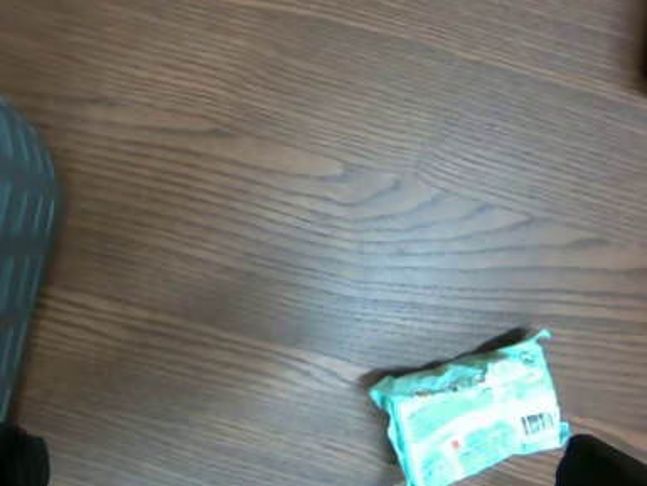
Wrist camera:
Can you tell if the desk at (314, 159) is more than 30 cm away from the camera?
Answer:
Yes
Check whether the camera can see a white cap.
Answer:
No
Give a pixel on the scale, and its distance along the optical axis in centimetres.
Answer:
I can't tell, because I don't see any scale.
